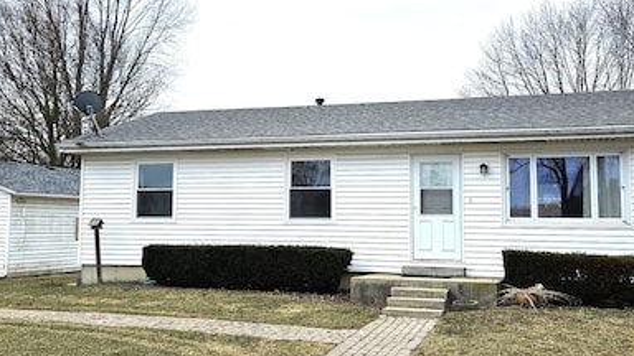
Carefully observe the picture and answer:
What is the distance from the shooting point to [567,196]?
37.3 ft

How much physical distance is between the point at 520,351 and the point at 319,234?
6.06m

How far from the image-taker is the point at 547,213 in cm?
1145

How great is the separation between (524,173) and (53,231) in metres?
13.6

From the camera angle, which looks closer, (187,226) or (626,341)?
(626,341)

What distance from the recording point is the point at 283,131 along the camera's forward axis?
13.3 m

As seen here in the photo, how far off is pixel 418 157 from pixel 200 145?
4475 mm

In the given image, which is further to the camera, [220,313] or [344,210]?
[344,210]

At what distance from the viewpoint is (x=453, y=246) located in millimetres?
11925

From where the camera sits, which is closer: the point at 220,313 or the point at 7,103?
the point at 220,313

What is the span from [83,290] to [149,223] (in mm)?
1954

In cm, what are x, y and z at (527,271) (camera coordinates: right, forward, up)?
(348, 1068, -154)

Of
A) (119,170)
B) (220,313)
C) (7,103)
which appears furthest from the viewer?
(7,103)

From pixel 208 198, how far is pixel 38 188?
7.45 metres

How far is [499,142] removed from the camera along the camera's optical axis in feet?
38.2

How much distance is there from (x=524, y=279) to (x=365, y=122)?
4592 mm

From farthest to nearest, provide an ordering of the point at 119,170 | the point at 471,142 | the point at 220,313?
the point at 119,170, the point at 471,142, the point at 220,313

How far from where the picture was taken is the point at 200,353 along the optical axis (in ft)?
22.9

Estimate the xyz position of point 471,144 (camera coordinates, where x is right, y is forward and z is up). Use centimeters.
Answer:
(287, 1189, 64)

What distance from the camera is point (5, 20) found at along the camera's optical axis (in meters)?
25.6

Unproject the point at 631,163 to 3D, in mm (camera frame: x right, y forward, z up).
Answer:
(5365, 10968, 246)

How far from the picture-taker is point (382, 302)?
10.8 metres

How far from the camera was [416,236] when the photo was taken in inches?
478
